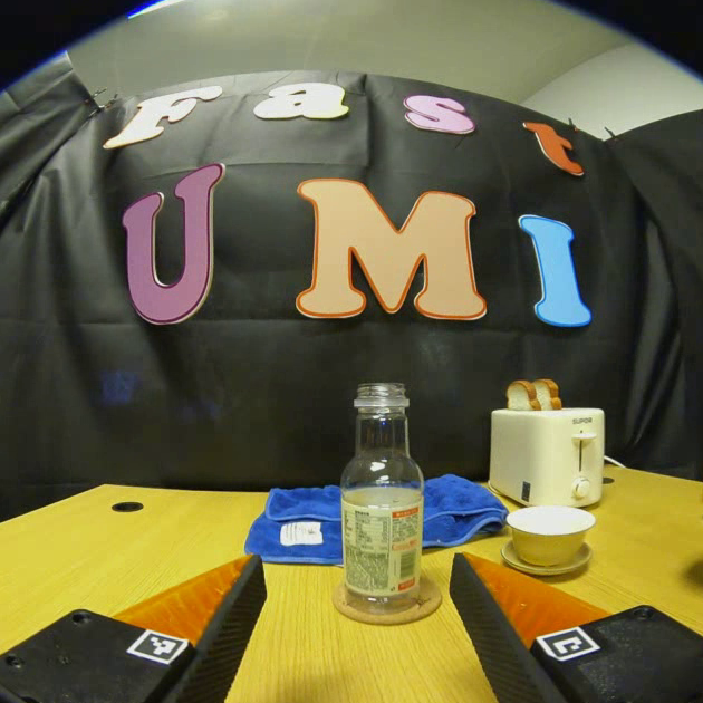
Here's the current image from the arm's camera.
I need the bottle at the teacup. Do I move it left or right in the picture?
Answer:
right
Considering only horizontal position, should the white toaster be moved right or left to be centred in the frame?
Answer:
left
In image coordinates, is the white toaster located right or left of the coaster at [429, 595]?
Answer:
right
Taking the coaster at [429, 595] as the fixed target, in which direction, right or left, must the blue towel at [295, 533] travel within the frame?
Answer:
right
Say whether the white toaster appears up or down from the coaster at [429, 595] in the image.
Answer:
up
